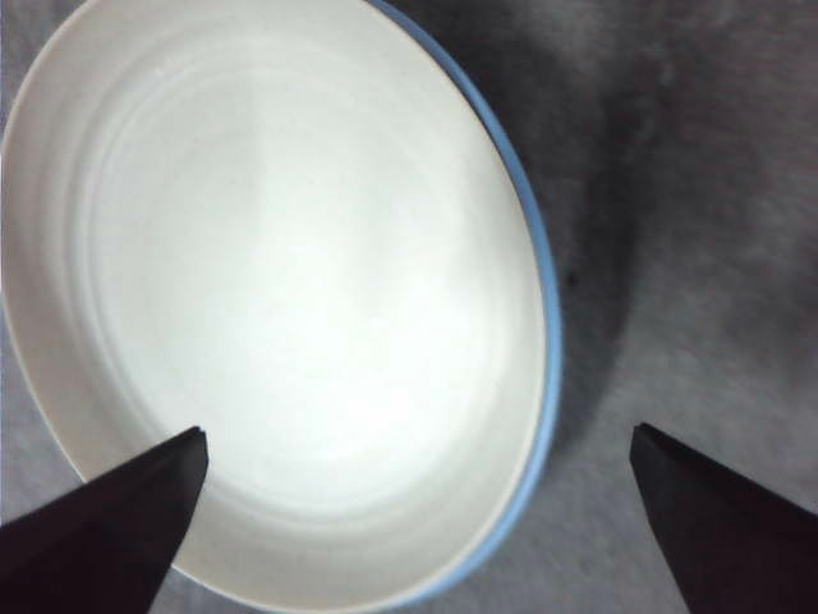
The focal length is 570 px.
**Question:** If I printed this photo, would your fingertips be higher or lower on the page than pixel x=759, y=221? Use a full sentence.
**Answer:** In the photo, the fingertips appear lower than pixel x=759, y=221.

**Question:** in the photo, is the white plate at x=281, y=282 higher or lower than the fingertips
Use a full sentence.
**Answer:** The white plate at x=281, y=282 is higher in the photo.

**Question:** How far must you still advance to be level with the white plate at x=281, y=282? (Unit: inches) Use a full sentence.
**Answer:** For the fingertips to be even with the white plate at x=281, y=282, the arm must advance 3.5 inches.

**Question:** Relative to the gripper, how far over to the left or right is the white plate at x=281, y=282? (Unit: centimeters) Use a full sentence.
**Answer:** The TCP must translate sideways to align with the white plate at x=281, y=282, by 5.0 centimeters left.

